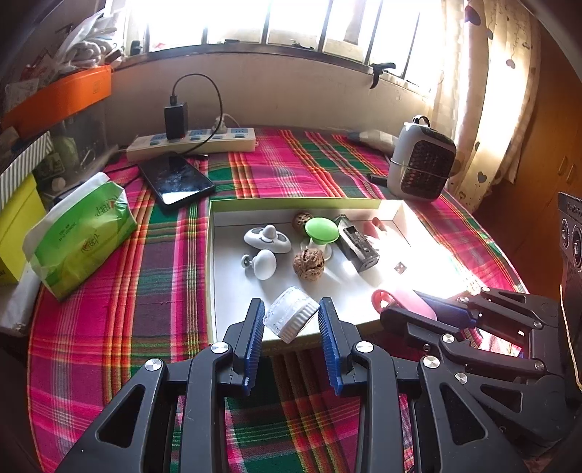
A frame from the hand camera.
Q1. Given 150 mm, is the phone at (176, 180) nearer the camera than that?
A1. no

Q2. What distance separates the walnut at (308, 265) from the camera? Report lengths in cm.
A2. 18.9 cm

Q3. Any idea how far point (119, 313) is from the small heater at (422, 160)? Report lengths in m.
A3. 0.437 m

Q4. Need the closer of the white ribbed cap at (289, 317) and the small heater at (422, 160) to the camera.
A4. the white ribbed cap

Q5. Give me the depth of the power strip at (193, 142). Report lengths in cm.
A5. 34.2 cm

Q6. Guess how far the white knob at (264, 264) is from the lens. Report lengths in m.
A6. 0.186 m

